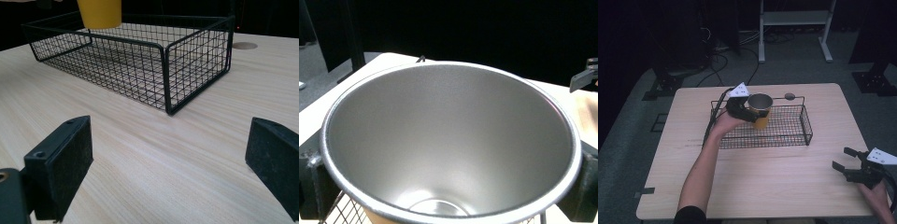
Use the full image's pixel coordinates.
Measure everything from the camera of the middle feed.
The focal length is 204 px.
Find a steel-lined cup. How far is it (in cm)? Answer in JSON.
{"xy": [451, 144], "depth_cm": 11.2}
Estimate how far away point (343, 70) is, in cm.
180.1
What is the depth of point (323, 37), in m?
1.302
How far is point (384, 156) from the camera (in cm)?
9.9
